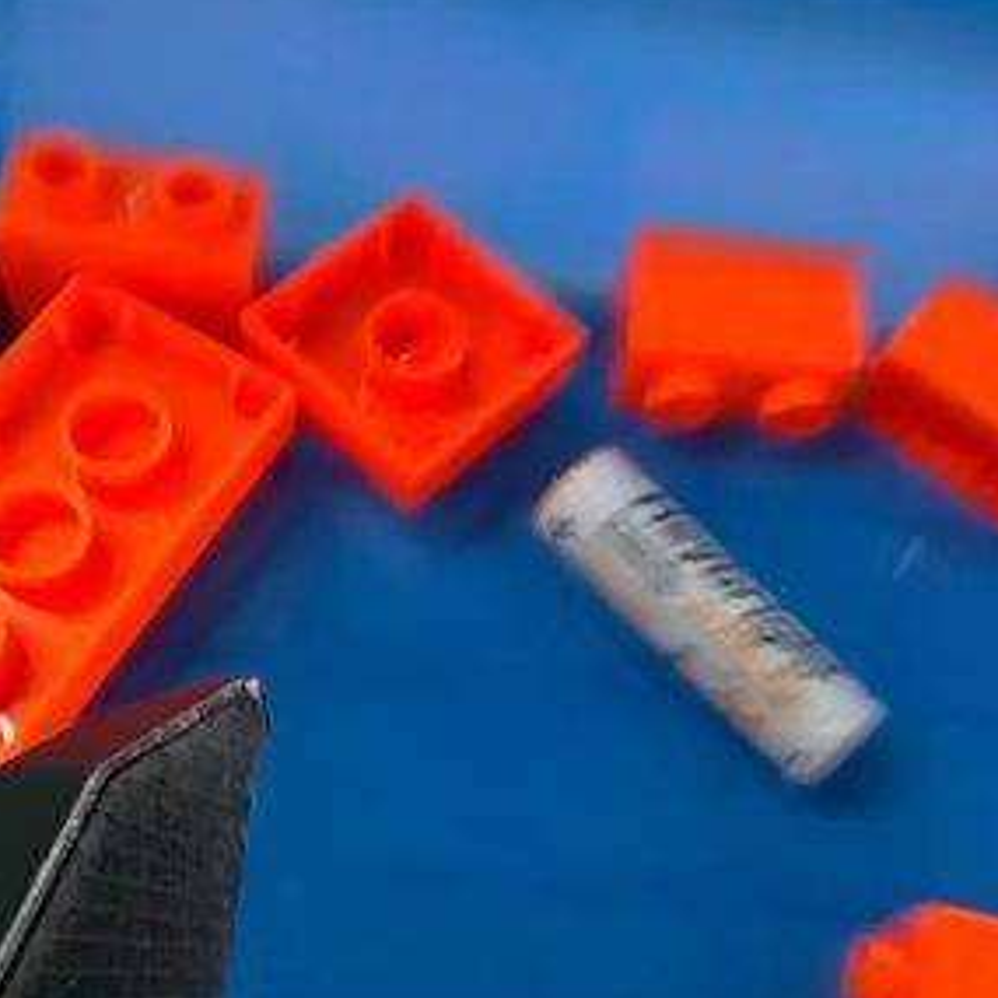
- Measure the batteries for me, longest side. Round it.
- roughly 0.05 m
